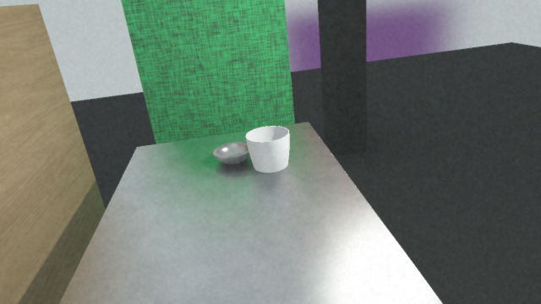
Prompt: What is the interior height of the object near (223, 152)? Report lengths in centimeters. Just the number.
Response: 2.7

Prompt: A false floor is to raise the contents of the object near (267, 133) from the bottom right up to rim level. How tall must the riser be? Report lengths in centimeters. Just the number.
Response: 8.5

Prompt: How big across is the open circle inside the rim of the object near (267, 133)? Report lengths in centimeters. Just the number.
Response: 11.4

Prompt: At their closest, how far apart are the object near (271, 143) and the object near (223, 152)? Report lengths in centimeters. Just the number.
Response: 1.2

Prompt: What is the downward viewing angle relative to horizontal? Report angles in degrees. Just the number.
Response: 23

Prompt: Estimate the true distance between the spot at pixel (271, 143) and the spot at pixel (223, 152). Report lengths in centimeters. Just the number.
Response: 22.2

